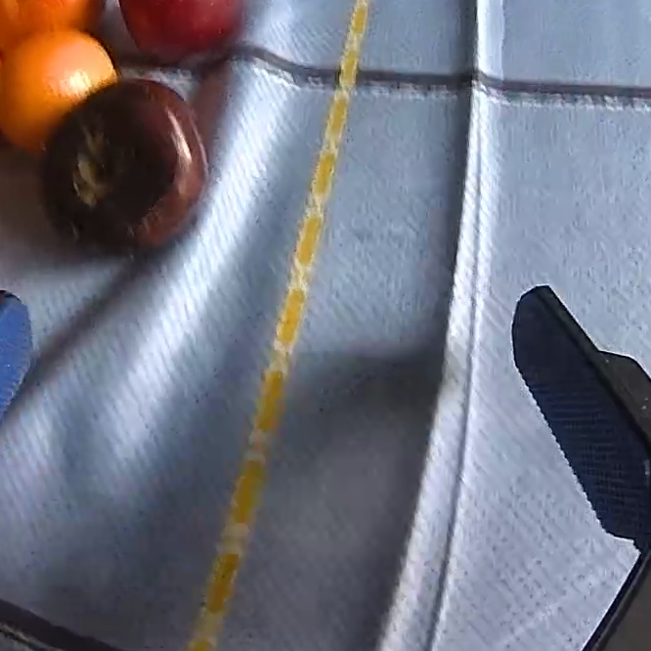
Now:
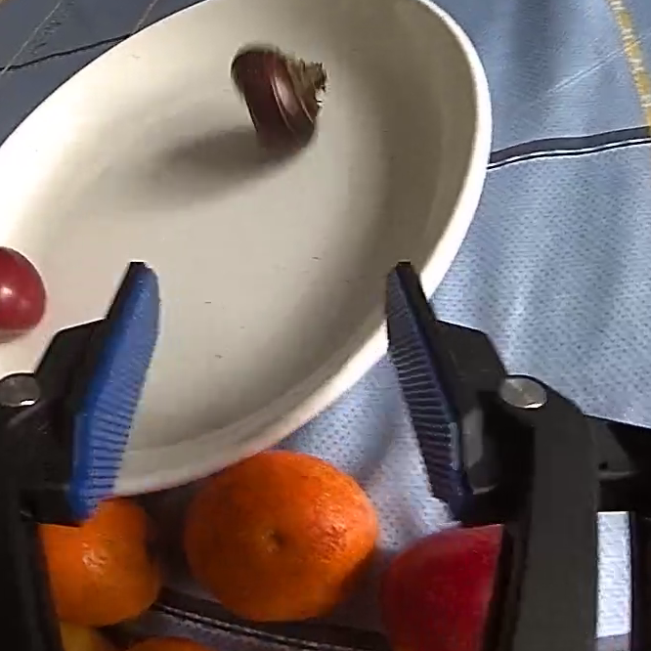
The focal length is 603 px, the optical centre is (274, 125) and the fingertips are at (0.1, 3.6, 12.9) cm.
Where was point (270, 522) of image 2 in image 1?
out of view
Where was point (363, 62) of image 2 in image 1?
out of view
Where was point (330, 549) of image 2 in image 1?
[55, 0]
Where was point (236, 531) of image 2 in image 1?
out of view
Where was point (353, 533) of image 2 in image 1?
out of view
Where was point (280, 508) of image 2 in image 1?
out of view
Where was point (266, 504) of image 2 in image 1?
out of view
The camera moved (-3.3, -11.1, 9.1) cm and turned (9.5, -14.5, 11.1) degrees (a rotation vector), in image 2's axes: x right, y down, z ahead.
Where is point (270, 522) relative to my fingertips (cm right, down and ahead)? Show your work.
In image 1: out of view, so can't triangulate
Depth: about 11.5 cm
Right of the camera: about -0.1 cm
Down from the camera: about 9.0 cm
From the fingertips = (right, down, depth) - fingertips = (-0.1, 9.0, 11.5) - (0.1, 3.6, 12.9) = (-0.2, 5.4, -1.4) cm
Is that point where the fingertips would close? no
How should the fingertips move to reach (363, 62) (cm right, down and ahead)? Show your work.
In image 1: out of view, so can't triangulate
Depth: about 26.3 cm
Right of the camera = (x - centre x) * depth / focal length = (363 - 274) * 26.3 / 603 = 3.9 cm
Down from the camera = (y - centre y) * depth / focal length = (62 - 125) * 26.3 / 603 = -2.7 cm
From the fingertips = (right, down, depth) - fingertips = (3.9, -2.7, 26.3) - (0.1, 3.6, 12.9) = (3.8, -6.3, 13.4) cm
Is that point where the fingertips would close? no
